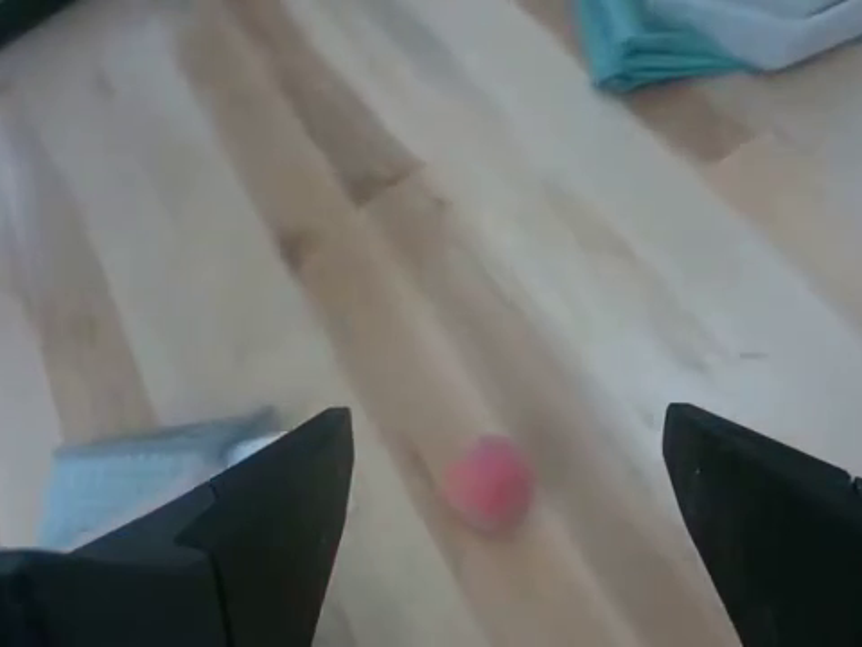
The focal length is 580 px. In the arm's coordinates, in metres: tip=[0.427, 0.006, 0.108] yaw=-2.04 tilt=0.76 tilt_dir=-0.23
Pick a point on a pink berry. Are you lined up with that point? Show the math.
Pink berry: at (487, 480)
Going straight down, the gripper lands at: (553, 492)
Offset right in the image ~ -0.022 m
Offset up in the image ~ 0.003 m
Image right, in the arm's axes = (cos(yaw), sin(yaw)) = (cos(-2.04), sin(-2.04)) = (-0.452, -0.892)
Image up, in the arm's axes = (-sin(yaw), cos(yaw)) = (0.892, -0.452)
Move = offset right * image right + offset up * image up = -0.022 * (-0.452, -0.892) + 0.003 * (0.892, -0.452) = (0.013, 0.018) m
Goal = tip + move = (0.427, 0.006) + (0.013, 0.018) = (0.440, 0.024) m
Distance to move = sqrt(0.013**2 + 0.018**2) = 0.022 m
Lined up (within 0.02 m)? 0.022 >= 0.02, so no
